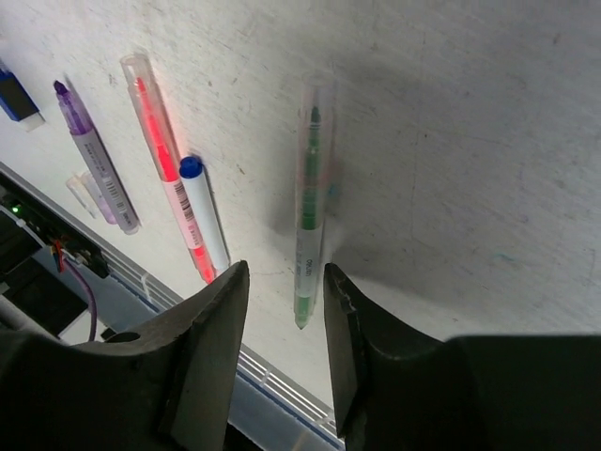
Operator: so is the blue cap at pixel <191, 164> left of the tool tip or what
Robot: Yes
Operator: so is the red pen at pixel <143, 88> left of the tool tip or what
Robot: Yes
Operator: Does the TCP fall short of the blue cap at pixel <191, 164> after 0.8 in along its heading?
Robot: Yes
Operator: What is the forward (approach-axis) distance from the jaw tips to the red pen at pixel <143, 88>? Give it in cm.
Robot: 4.2
